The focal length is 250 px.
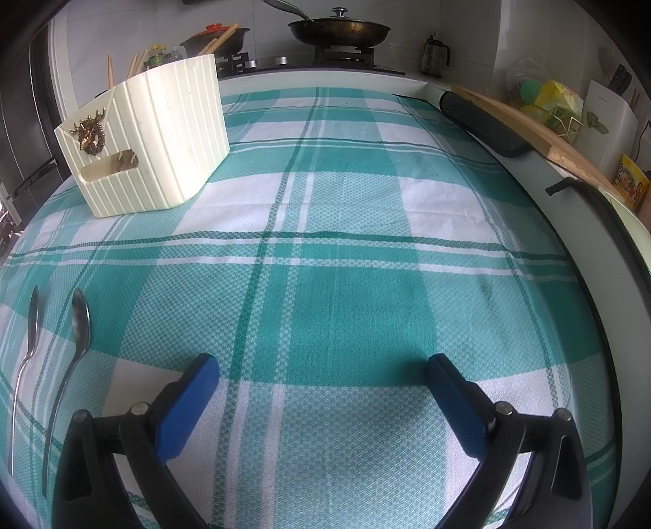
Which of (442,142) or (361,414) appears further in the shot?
(442,142)

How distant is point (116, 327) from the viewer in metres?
0.12

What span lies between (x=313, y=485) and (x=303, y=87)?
2.120ft

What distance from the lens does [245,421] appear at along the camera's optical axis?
0.10 meters

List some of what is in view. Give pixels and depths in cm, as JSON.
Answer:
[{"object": "holder", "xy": [151, 151], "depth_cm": 14.0}]

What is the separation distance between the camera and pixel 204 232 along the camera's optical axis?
0.17m

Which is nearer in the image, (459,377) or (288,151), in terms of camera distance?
(459,377)

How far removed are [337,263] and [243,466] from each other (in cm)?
11.9

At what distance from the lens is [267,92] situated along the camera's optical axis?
0.44 meters

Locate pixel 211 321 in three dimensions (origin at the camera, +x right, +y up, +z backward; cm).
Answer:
(-5.9, -2.2, -12.5)

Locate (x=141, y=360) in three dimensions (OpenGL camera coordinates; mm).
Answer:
(-101, -44, -109)

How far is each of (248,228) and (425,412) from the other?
155 mm

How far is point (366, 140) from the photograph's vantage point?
0.857 ft

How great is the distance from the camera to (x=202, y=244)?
159 mm

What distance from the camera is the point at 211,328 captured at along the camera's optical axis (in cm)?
12.2

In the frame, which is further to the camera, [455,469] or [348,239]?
[348,239]

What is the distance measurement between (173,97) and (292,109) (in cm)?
28.2

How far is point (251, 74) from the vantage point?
0.44 metres
